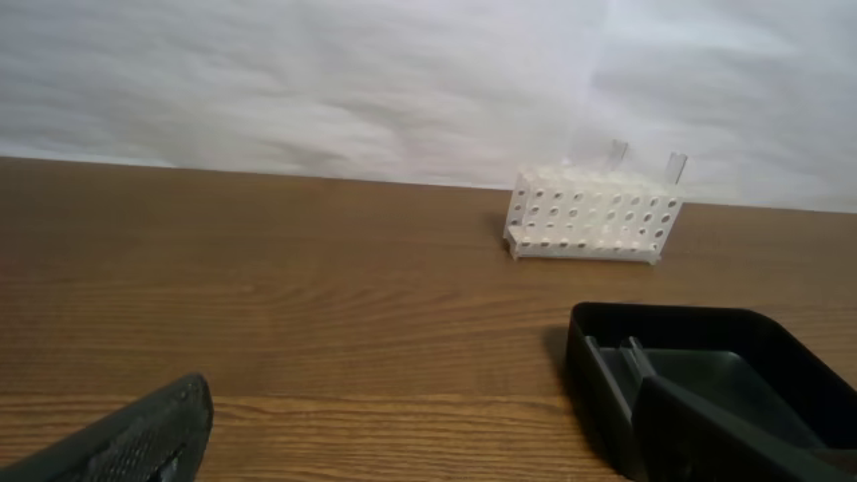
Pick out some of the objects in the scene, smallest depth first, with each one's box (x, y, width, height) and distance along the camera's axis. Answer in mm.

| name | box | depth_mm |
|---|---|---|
| black plastic tray | [566, 303, 291, 178] | 372 |
| white test tube rack | [505, 153, 182, 111] | 470 |

